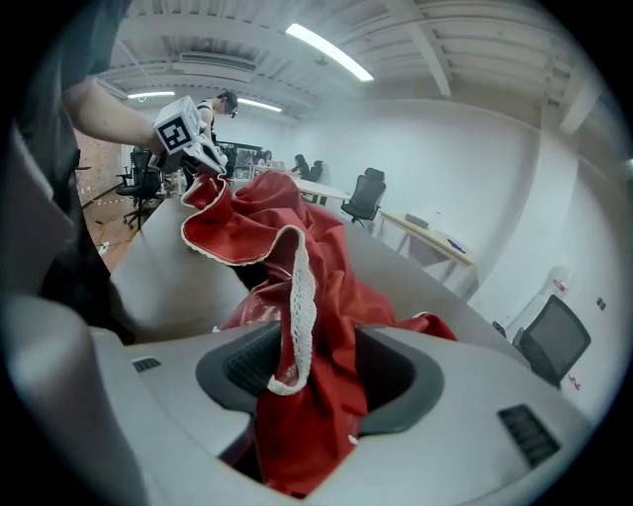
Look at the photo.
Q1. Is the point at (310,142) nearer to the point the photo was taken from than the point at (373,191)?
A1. No.

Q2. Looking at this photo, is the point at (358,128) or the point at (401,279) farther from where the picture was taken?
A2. The point at (358,128).

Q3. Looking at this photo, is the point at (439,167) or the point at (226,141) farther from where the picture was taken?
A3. The point at (226,141).

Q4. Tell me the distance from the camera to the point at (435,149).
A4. About 1.54 meters.

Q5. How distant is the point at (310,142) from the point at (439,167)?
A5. About 3.41 meters.

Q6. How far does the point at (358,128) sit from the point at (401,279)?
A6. About 3.31 meters.

